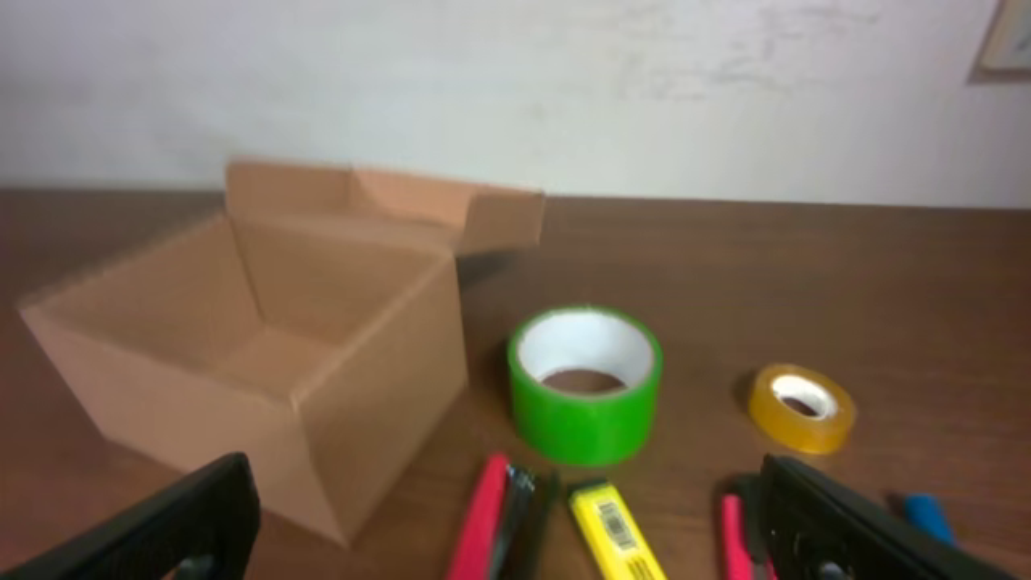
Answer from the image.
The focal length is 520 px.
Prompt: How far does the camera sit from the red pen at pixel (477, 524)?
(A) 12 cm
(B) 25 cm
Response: (B) 25 cm

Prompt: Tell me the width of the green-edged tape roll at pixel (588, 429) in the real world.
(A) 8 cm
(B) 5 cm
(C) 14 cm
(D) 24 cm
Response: (A) 8 cm

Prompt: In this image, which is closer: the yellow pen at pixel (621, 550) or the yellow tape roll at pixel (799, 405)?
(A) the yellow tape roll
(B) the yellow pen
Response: (B) the yellow pen

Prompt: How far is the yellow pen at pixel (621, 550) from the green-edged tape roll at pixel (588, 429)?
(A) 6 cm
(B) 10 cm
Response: (A) 6 cm

